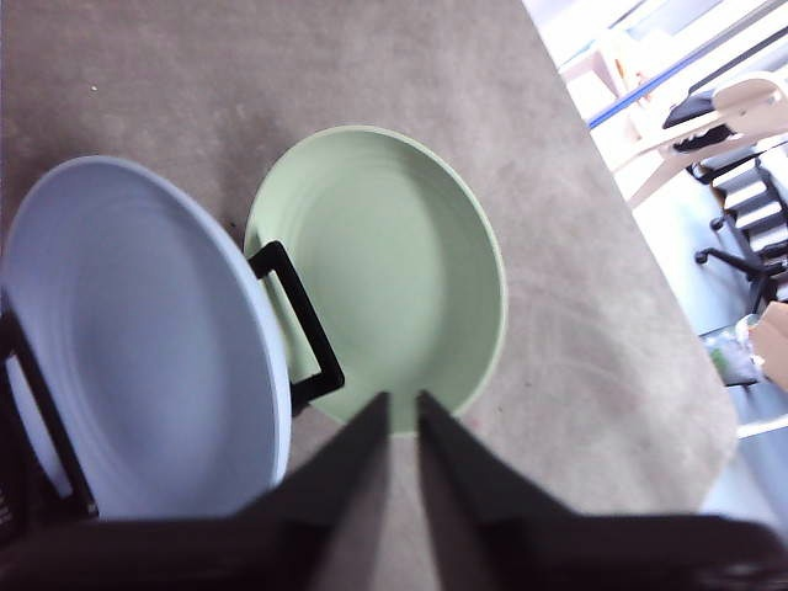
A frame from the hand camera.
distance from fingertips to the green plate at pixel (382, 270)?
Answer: Around 24.0cm
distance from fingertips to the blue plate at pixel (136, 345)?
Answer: Around 21.6cm
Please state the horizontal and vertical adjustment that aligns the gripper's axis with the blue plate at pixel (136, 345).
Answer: 14.1cm left, then 5.7cm down
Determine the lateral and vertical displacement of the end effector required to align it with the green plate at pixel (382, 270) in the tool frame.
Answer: 1.4cm left, then 4.1cm down
